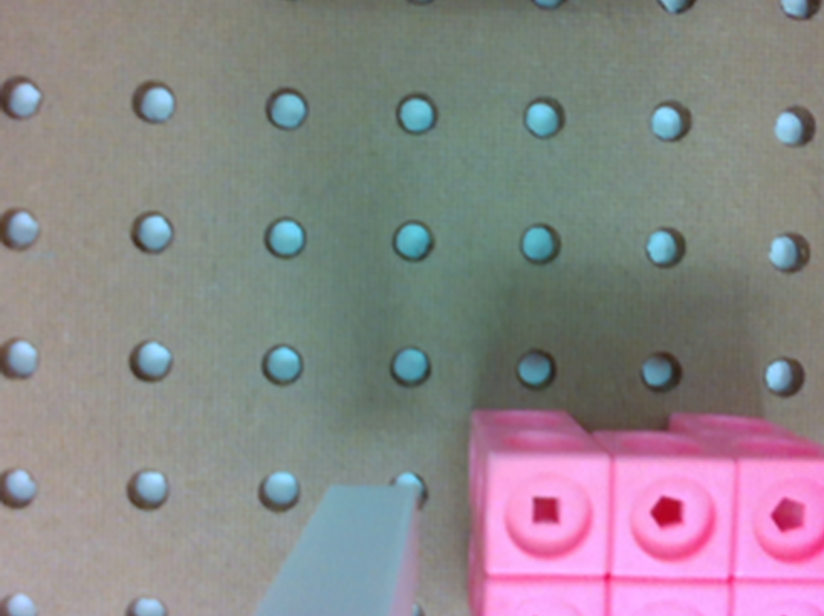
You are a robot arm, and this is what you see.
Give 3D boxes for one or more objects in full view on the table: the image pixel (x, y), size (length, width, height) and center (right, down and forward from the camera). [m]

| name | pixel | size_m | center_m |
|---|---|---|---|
| pink plastic cube | [542, 495] | [0.021, 0.020, 0.042] | [0.021, 0.030, 0.159] |

